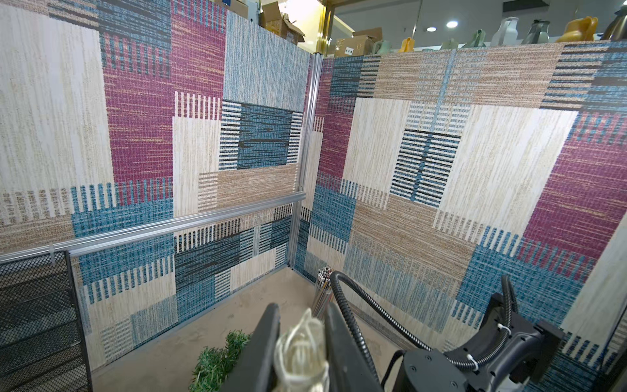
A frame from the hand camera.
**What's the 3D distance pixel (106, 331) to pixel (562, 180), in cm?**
about 124.3 cm

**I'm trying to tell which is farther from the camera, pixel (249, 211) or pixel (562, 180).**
pixel (249, 211)

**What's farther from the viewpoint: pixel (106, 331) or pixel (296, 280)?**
pixel (296, 280)

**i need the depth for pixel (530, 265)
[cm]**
about 58.2 cm

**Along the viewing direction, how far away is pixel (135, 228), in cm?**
about 56.3 cm

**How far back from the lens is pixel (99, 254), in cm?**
about 55.9 cm

